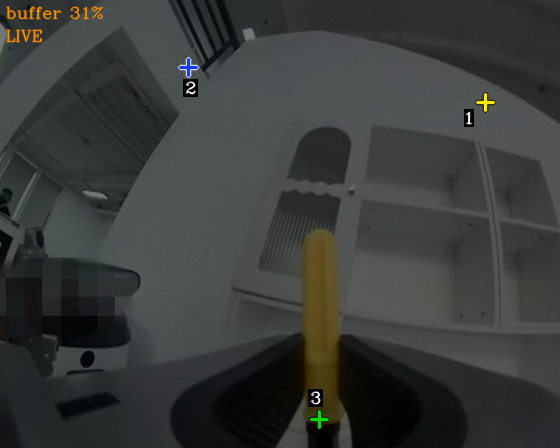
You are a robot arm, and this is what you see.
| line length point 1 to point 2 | 2206 mm. |
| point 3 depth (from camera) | 91 mm. |
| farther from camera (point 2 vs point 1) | Point 2. |
